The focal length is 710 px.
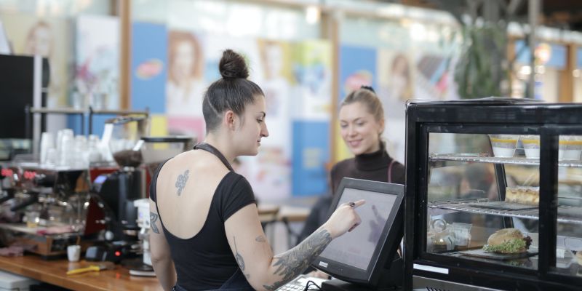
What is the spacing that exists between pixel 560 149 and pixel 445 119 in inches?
14.7

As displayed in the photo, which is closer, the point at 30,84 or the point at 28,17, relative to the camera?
the point at 30,84

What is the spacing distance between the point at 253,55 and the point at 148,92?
2.02 metres

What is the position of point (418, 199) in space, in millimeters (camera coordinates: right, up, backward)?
(422, -179, -2357)

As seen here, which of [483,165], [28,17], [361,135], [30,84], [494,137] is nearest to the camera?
[494,137]

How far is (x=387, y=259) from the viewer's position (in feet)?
8.07

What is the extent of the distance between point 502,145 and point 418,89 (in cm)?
1020

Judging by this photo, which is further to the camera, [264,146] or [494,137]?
[264,146]

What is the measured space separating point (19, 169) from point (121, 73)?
5.01 m

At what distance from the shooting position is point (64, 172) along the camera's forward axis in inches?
145

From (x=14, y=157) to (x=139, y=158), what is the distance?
125 centimetres

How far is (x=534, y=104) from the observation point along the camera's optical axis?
2.09 meters

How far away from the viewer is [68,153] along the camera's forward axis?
3.87 m

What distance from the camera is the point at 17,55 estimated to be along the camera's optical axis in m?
4.61

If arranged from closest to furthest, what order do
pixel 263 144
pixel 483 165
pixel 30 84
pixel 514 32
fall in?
pixel 483 165 < pixel 30 84 < pixel 263 144 < pixel 514 32

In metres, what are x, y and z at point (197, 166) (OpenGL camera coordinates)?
(-0.30, -0.07, -2.28)

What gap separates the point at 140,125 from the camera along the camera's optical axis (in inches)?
159

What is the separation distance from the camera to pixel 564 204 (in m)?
2.19

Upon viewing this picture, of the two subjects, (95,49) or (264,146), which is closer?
(95,49)

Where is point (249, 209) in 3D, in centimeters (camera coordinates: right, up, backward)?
(-13, -19, -215)

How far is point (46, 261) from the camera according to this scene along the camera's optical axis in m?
3.65

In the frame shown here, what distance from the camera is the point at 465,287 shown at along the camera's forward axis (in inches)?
87.7

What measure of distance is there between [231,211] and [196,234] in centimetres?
17
